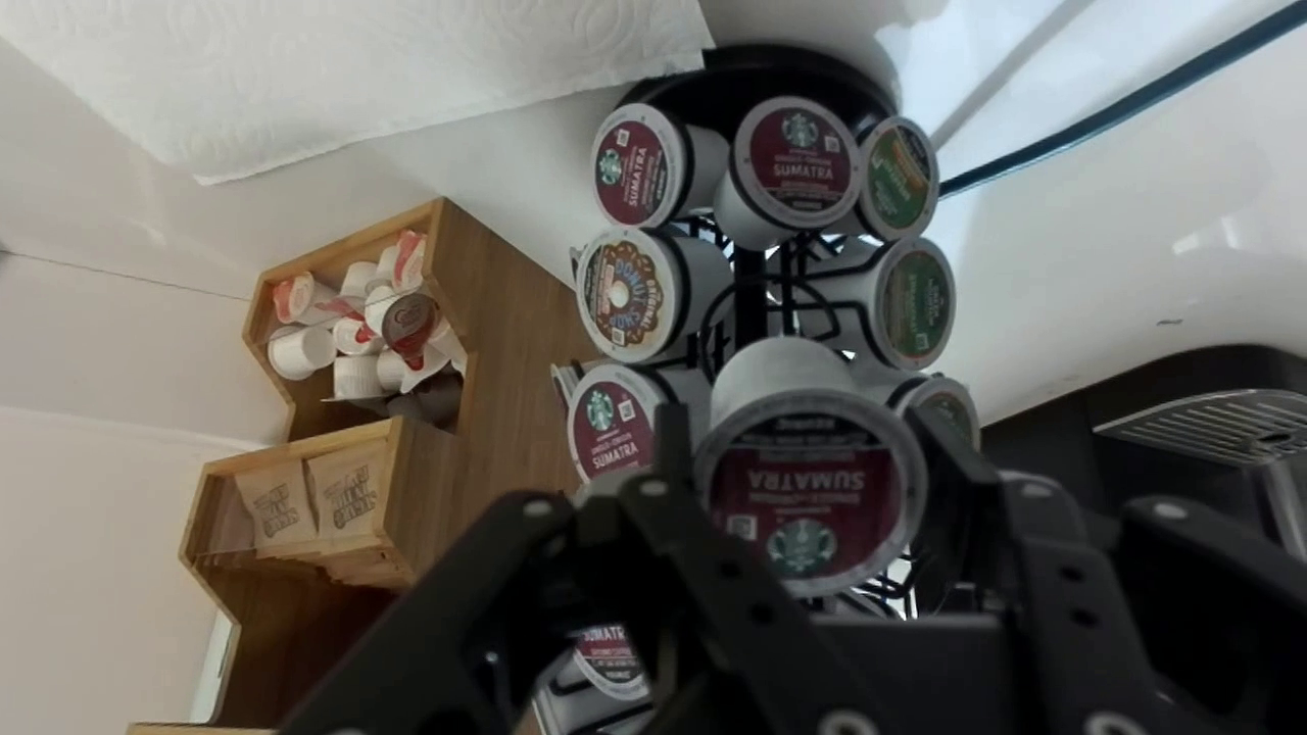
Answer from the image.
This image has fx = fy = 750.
- How far should the jaws open to grab the small white container located at (x=791, y=182)? Round it. Reply in plain English.
- I'd say 5 centimetres.
- Of the wooden organizer located at (x=301, y=616) and the small white container located at (x=791, y=182), which one is farther from the camera? Reply in plain English.
- I'd go with the wooden organizer.
- Checking: how far is the small white container located at (x=791, y=182) from the wooden organizer located at (x=301, y=616)? Round it. Reply in plain English.
- ~38 centimetres
